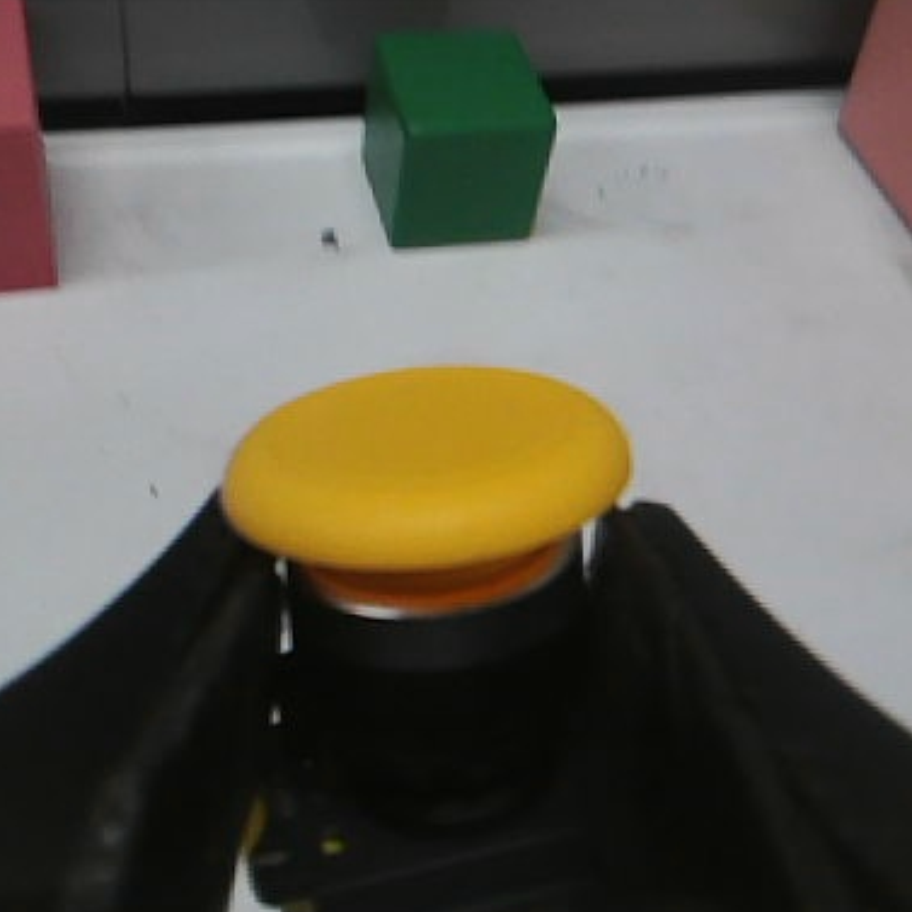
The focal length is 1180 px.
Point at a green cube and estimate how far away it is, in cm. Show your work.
Position in the image: (460, 119)
Edge pixels: (459, 32), (459, 243)
Size in the image = 243 - 32 = 211 px
True size ~ 6.7 cm
Distance = focal length * true size / size in the image = 1180 * 6.7 / 211 = 37.5 cm
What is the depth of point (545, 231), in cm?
40.0
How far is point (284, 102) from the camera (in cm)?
41.7
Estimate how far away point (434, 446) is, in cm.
10.9
